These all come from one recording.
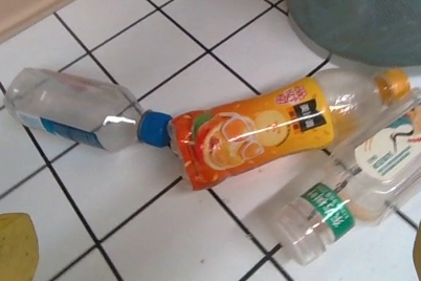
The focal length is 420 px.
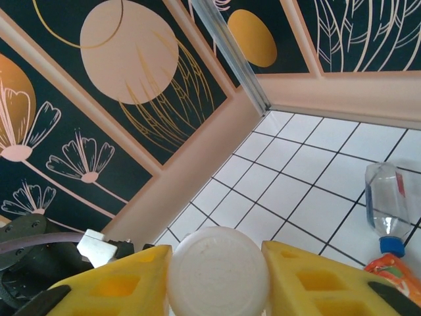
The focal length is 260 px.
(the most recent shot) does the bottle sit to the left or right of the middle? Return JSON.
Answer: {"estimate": "right"}
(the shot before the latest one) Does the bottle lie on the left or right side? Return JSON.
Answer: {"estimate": "left"}
